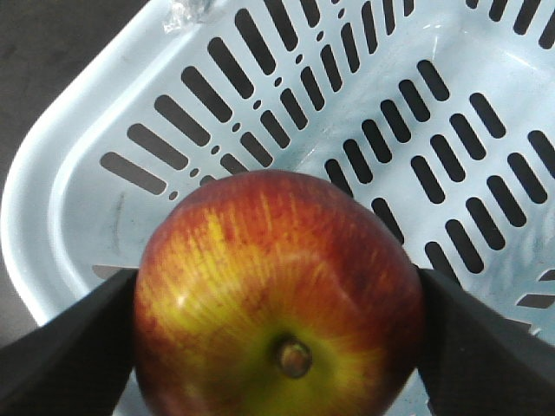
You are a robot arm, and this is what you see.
| EE-frame delta to the apple at (277, 250) | right by 0 centimetres; up by 3 centimetres; back by 2 centimetres |
